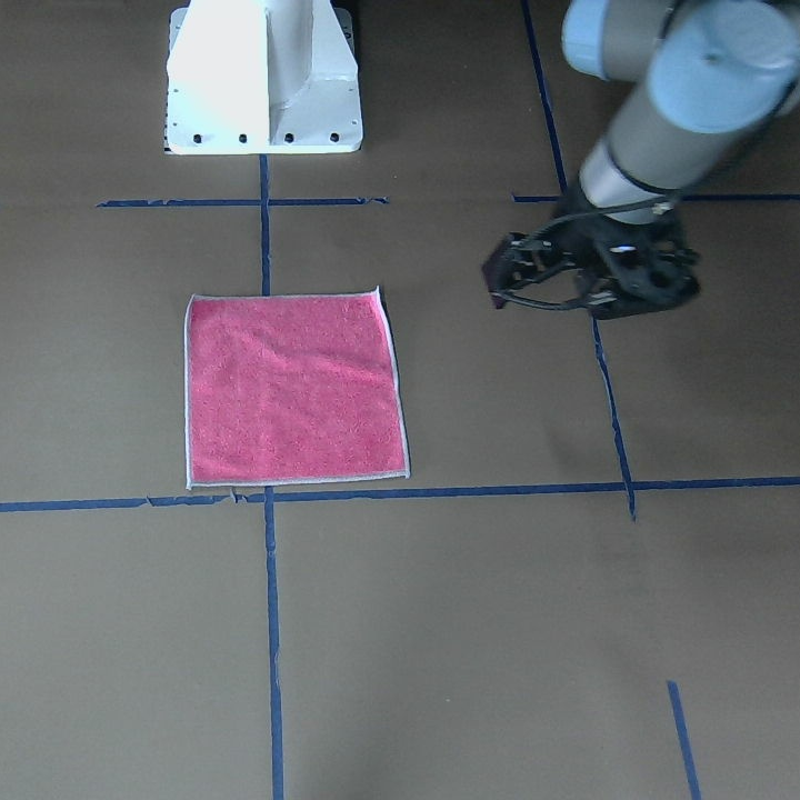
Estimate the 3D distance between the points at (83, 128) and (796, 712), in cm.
107.7
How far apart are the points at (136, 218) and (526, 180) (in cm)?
51.5
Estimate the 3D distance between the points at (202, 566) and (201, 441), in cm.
13.7
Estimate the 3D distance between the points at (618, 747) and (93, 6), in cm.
117.0
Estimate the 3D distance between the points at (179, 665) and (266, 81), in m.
0.704
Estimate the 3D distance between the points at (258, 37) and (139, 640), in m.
0.708
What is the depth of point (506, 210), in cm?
101.0
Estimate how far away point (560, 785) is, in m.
0.729
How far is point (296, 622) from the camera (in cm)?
78.1
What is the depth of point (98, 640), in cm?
76.7
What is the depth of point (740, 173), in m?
1.060
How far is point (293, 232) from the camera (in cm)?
97.9
